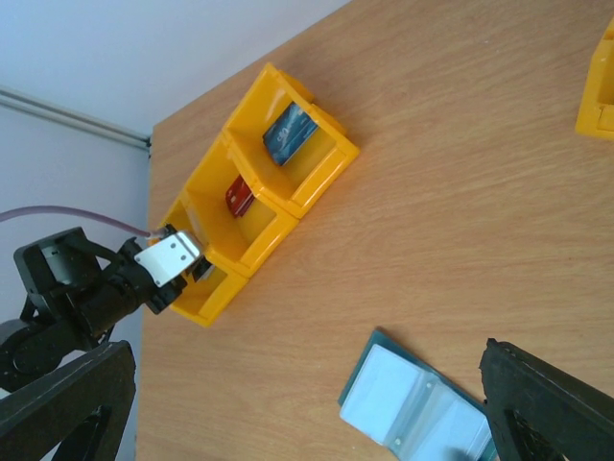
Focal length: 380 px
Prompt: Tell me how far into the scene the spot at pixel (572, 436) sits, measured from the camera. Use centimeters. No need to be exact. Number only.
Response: 6

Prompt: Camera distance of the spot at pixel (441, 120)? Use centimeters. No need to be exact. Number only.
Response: 42

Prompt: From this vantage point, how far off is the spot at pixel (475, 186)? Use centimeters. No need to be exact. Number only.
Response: 39

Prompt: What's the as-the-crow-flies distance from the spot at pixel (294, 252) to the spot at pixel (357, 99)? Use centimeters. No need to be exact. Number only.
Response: 22

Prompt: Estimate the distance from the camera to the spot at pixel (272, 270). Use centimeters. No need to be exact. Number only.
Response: 55

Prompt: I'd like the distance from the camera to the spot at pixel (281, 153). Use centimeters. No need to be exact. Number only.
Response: 55

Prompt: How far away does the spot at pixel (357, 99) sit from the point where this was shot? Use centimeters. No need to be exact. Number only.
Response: 50

